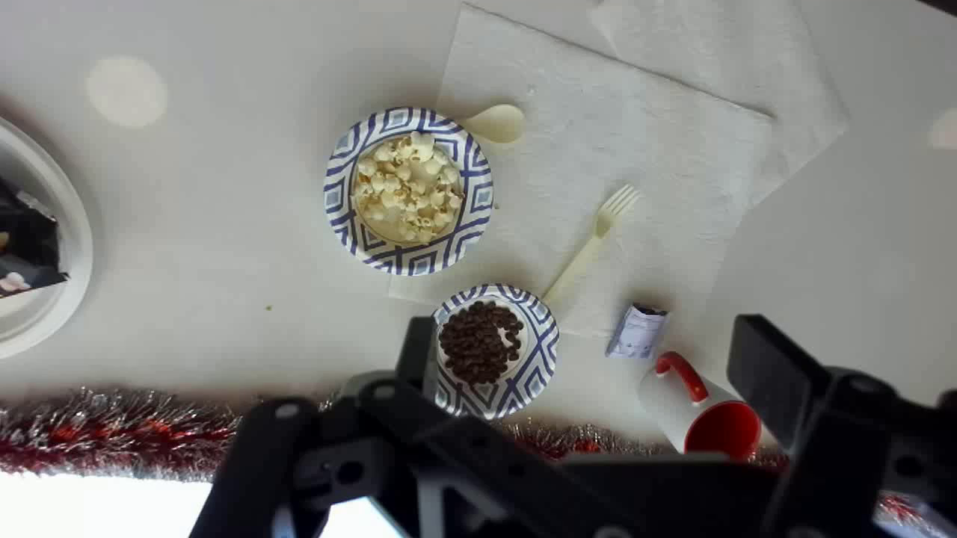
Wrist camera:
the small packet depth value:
23.8 inches
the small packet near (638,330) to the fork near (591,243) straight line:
4.5 inches
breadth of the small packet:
2.0 inches
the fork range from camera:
22.8 inches
